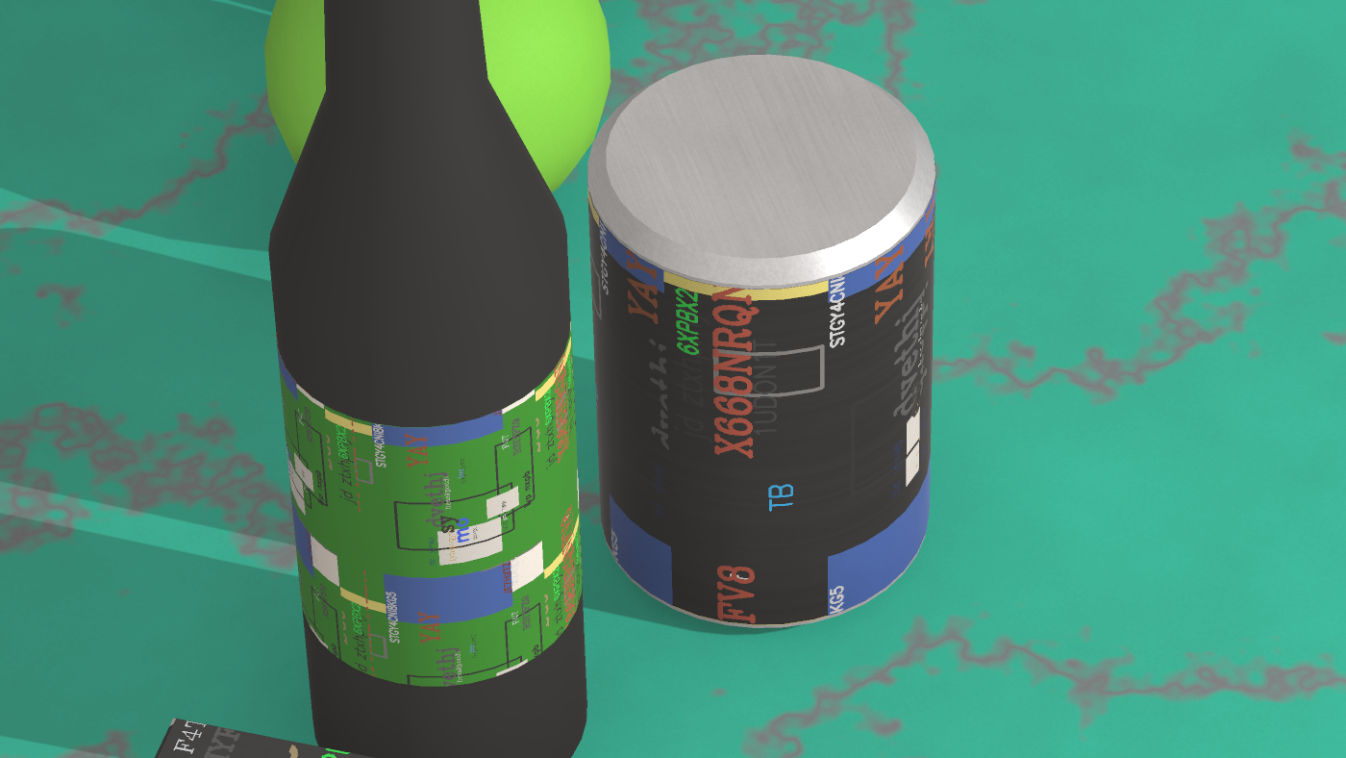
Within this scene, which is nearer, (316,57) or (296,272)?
(296,272)

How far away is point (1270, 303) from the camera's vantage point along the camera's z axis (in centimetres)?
126.9

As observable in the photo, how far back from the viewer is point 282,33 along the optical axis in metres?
1.261

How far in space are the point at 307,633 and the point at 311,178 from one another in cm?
12.8

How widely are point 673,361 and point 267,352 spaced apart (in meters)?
0.155

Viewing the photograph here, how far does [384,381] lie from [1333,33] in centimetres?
36.1

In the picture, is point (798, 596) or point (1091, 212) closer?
point (798, 596)

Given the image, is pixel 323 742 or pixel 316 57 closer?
pixel 323 742

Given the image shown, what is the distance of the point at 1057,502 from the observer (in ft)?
4.011

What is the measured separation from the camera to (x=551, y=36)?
1.250 meters

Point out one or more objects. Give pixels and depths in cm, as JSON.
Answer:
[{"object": "can", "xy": [762, 338], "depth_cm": 113.0}]

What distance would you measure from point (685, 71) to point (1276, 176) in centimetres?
19.9

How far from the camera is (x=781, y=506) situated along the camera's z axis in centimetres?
116.4

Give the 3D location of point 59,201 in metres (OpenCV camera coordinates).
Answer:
(-0.148, -0.043, 1.304)

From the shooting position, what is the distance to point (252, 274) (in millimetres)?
1284

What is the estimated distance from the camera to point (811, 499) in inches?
45.84

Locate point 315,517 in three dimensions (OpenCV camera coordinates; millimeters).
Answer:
(-74, 28, 1111)

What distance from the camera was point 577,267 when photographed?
128.3 centimetres
